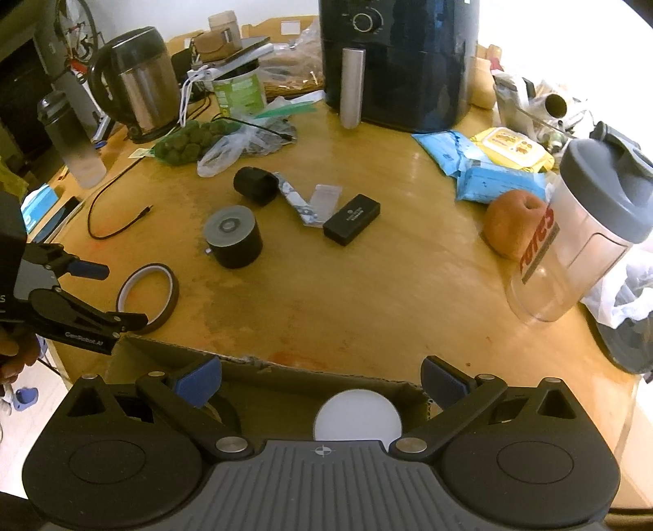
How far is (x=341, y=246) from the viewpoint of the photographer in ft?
1.08

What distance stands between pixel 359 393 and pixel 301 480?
139 mm

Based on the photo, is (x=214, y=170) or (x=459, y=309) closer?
(x=459, y=309)

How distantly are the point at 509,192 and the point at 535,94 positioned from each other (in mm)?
324

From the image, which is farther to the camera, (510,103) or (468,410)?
(510,103)

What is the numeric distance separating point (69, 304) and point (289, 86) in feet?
1.94

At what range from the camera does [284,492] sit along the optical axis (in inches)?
1.64

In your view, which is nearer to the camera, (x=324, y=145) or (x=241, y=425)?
(x=241, y=425)

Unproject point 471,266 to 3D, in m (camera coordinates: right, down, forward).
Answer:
(0.159, -0.019, 0.302)

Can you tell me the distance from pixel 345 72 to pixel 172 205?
315 millimetres

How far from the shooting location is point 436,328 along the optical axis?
26.9 cm

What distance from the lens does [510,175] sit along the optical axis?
1.057 ft

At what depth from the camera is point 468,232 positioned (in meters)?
0.33

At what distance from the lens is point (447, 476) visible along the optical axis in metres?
0.04

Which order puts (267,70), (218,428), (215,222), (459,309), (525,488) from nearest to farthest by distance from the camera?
(525,488) → (218,428) → (459,309) → (215,222) → (267,70)

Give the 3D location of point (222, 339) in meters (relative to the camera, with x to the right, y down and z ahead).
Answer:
(-0.097, 0.052, 0.281)

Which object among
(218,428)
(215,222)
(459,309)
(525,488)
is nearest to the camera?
(525,488)

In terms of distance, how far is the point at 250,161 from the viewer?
17.22 inches

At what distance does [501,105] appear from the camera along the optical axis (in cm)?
38.0

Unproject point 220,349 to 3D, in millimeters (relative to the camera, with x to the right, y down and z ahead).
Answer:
(-98, 62, 275)

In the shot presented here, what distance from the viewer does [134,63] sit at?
407mm

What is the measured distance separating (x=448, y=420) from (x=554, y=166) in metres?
0.47

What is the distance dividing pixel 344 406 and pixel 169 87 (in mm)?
698
